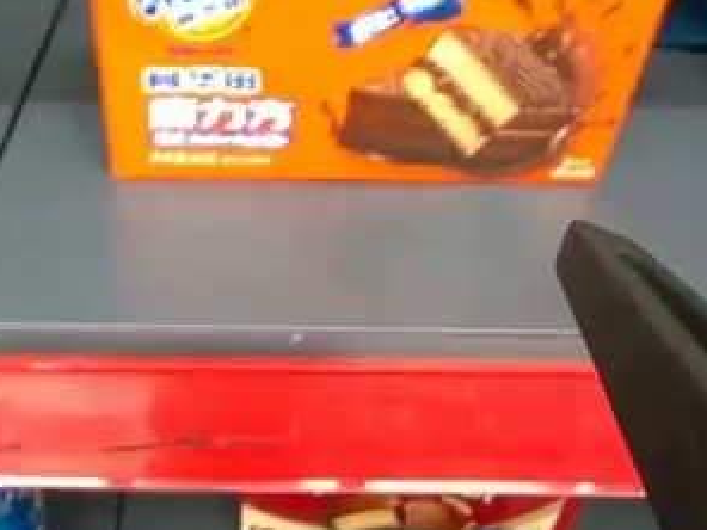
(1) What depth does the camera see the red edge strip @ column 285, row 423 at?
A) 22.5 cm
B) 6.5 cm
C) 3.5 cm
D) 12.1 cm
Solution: A
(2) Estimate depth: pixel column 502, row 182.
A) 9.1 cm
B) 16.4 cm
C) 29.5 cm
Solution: C
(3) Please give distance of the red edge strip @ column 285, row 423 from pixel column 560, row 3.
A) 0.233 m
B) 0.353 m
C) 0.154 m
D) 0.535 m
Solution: C
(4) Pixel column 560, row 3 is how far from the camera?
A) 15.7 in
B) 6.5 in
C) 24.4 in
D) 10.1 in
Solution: D
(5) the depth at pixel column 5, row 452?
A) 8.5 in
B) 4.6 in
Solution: A
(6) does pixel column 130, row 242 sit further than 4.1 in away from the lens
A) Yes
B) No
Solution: A
